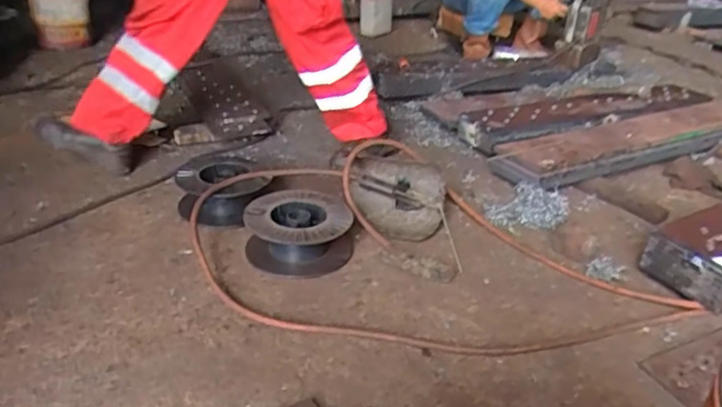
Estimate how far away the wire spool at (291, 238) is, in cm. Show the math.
Edges: (243, 221), (353, 222)
Real size ≈ 27.7 cm
Size in pixels = √((353 - 243)² + (222 - 221)²) = 110 px
Focal length ≈ 620 px
Distance = focal length · real size / size in pixels = 620 · 27.7 / 110 = 156.1 cm
